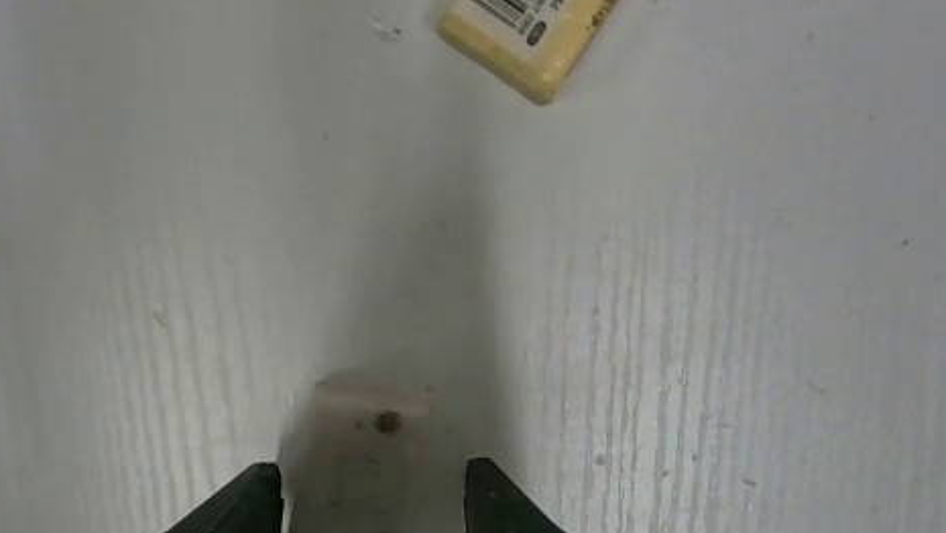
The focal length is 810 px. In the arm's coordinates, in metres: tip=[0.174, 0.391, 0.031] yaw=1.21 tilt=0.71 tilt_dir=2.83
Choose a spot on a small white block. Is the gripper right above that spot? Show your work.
Small white block: pixel (352, 531)
Going straight down, the gripper lands at: (372, 477)
Gap right in the picture ≈ -0.004 m
Gap up in the picture ≈ -0.009 m
Picture right, in the arm's axes = (cos(yaw), sin(yaw)) = (cos(1.21), sin(1.21)) = (0.353, 0.936)
Picture up, in the arm's axes = (-sin(yaw), cos(yaw)) = (-0.936, 0.353)
Move = gap right × picture right + gap up × picture up = -0.004 × (0.353, 0.936) + (-0.009) × (-0.936, 0.353) = (0.007, -0.007) m
Target = tip + move = (0.174, 0.391) + (0.007, -0.007) = (0.181, 0.384) m
Length of the move = √(0.007² + (-0.007)²) = 0.010 m
Lined up (within 0.02 m)? 0.010 < 0.02, so yes
